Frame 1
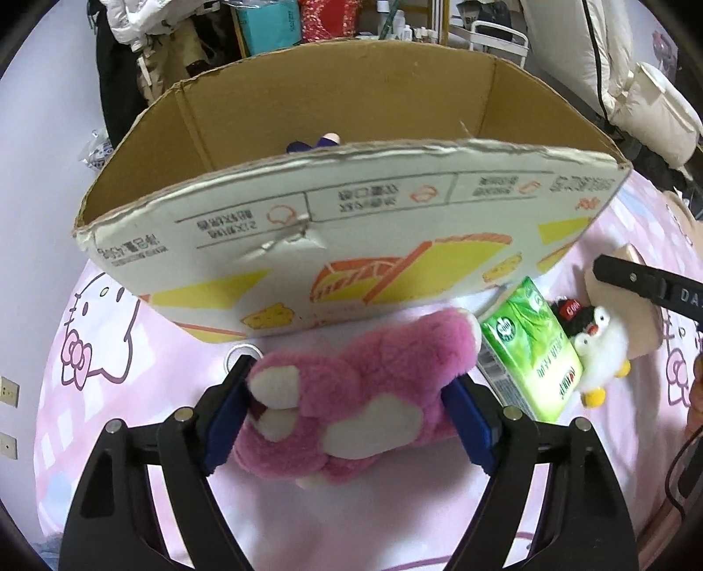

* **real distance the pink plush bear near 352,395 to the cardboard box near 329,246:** 5.1 centimetres
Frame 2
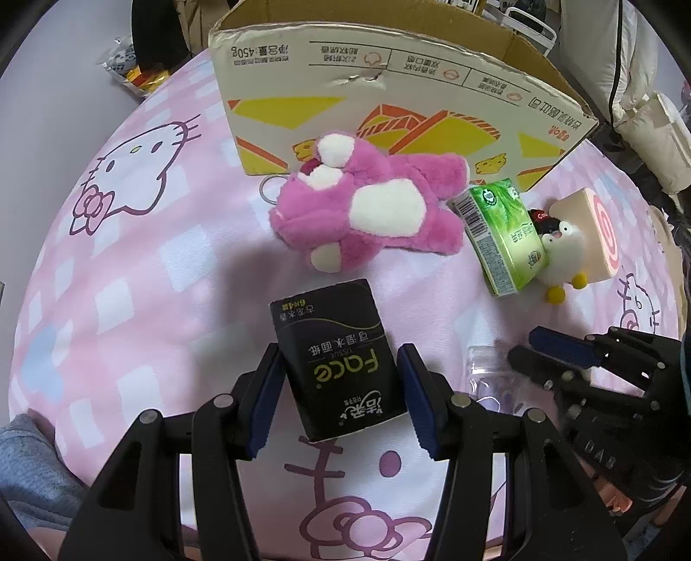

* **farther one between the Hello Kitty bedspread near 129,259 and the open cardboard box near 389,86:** the Hello Kitty bedspread
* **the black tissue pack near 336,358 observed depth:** 10.4 centimetres
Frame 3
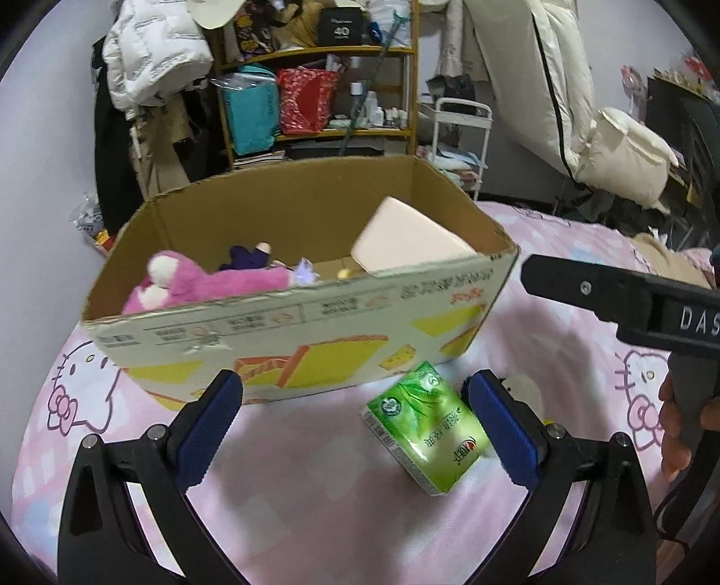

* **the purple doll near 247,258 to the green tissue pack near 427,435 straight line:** 18.8 centimetres
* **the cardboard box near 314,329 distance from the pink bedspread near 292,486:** 10.8 centimetres
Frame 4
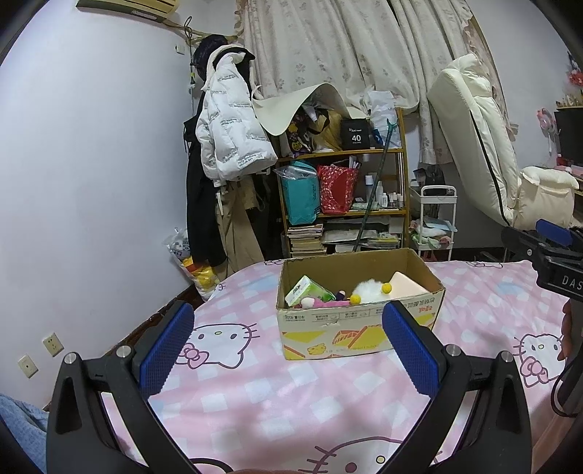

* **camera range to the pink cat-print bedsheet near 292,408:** 23.5 centimetres
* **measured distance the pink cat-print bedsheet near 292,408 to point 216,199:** 103.8 centimetres
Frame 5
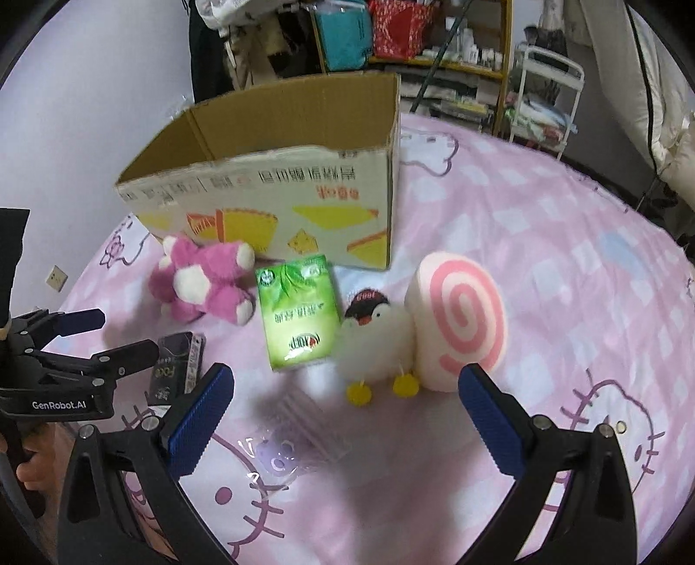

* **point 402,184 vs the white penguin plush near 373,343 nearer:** the white penguin plush near 373,343
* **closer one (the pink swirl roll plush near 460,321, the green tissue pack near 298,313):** the pink swirl roll plush
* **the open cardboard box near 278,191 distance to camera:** 15.1 centimetres
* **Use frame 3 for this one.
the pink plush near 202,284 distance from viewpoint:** 14.0 centimetres
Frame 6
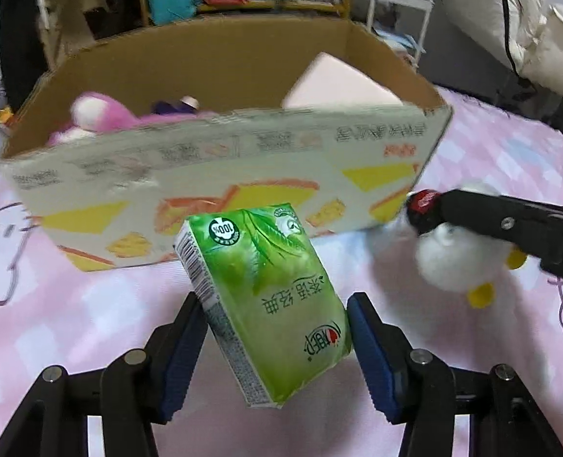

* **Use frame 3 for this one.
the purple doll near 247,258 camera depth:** 21.8 centimetres
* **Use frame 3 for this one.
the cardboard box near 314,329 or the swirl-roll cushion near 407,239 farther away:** the swirl-roll cushion
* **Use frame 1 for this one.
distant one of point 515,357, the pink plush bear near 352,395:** point 515,357
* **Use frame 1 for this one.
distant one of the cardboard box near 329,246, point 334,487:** point 334,487
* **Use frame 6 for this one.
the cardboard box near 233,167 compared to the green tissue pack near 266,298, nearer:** the green tissue pack
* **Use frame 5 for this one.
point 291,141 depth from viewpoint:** 26.4 centimetres
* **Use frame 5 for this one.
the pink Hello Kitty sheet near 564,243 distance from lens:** 20.5 centimetres
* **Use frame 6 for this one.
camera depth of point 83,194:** 12.5 centimetres
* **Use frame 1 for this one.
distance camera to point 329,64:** 13.5 centimetres
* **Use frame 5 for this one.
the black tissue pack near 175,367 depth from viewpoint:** 17.0 centimetres
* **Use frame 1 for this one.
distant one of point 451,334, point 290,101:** point 290,101
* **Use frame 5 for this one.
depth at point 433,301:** 14.0 centimetres
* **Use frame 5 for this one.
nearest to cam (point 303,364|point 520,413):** point 520,413
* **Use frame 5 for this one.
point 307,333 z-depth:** 17.1 centimetres
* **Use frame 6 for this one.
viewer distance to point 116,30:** 79.2 centimetres
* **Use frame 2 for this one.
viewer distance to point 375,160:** 12.8 centimetres
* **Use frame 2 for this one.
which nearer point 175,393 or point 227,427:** point 227,427
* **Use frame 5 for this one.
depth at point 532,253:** 20.5 centimetres
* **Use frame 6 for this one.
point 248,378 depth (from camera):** 9.3 centimetres
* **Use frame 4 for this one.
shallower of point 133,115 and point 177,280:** point 133,115
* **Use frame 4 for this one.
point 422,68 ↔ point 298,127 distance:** 88.1 centimetres
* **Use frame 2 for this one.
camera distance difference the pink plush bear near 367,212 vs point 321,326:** 2.7 centimetres
